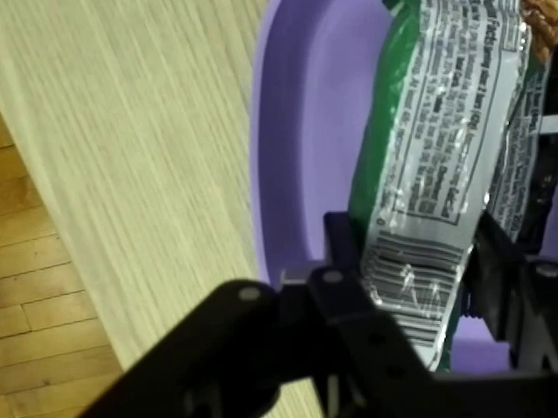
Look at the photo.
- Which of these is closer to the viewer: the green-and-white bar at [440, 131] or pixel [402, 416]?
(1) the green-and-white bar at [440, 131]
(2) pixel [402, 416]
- 2
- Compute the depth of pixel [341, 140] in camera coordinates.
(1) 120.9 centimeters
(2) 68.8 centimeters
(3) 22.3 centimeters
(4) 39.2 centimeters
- 3
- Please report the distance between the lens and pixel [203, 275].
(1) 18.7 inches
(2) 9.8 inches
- 2
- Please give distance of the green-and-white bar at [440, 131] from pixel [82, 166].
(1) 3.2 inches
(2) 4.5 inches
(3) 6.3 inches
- 3
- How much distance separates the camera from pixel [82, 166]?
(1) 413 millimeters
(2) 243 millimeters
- 2
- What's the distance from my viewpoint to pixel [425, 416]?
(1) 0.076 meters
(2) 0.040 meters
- 1
